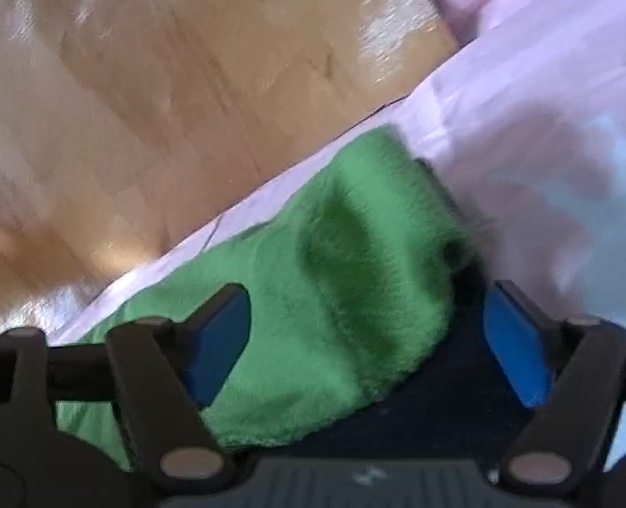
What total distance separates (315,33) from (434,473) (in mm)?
430

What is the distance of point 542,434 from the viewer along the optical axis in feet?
0.211

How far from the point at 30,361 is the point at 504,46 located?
0.396 meters

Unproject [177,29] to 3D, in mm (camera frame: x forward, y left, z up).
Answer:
(456, 118, 184)

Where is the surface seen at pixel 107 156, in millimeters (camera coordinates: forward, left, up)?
(529, 197, 88)

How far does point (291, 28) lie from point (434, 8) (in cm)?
11.5

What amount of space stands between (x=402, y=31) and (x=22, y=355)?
408 millimetres

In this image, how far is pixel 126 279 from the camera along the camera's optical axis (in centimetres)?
59.8

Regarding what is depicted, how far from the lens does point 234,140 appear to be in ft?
1.650

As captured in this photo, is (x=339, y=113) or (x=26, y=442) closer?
(x=26, y=442)

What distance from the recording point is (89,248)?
0.587 m

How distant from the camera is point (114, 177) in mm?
540

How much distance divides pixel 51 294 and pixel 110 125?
0.231 metres

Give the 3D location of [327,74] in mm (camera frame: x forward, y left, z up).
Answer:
(457, -10, 145)

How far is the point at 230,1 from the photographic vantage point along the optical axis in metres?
0.437

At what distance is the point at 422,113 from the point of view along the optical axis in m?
0.415

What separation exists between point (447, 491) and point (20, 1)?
547 mm

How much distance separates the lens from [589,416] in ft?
0.220

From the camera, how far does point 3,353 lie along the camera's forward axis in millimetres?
85
